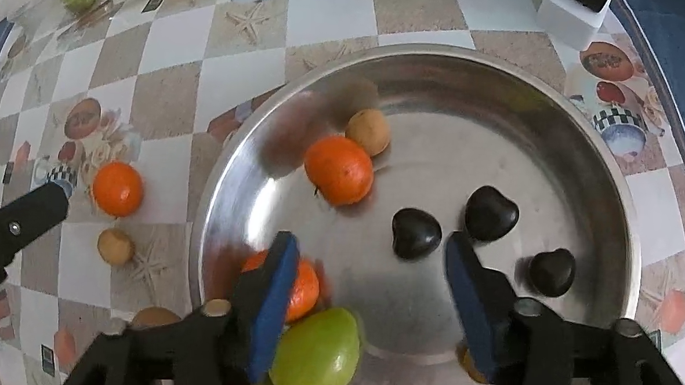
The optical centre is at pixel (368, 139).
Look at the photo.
(1) Tell me the x, y and z of the tangerine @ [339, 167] as seen from the camera, in cm, with x right, y down, z forward.
Solution: -1.4, 0.9, 17.1
